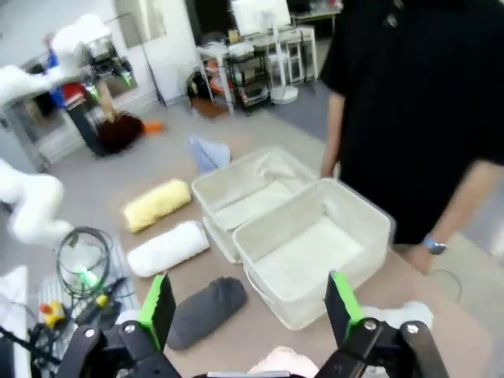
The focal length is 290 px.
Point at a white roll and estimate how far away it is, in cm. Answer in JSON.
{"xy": [165, 251], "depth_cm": 69.6}
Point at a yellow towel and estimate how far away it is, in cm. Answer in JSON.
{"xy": [170, 196], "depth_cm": 86.7}
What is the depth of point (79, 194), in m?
2.83
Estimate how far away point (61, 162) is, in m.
3.62
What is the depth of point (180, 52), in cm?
368.9
